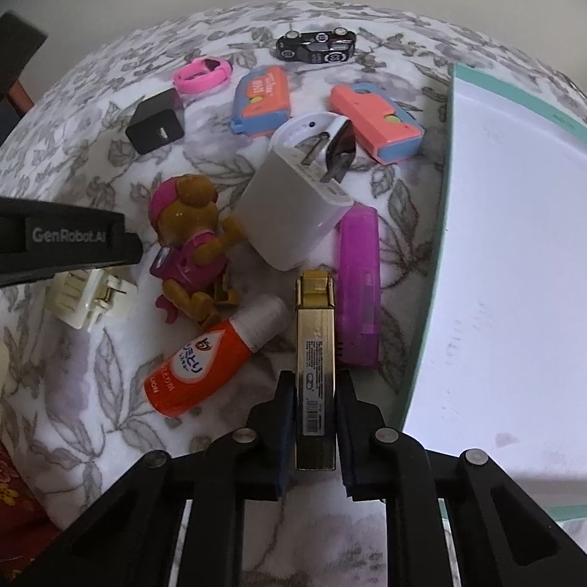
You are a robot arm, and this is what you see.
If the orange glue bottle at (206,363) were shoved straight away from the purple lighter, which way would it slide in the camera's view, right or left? Left.
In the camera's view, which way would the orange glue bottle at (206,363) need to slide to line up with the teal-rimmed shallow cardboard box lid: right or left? Right.
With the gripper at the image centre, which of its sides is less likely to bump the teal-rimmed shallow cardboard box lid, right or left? Left.
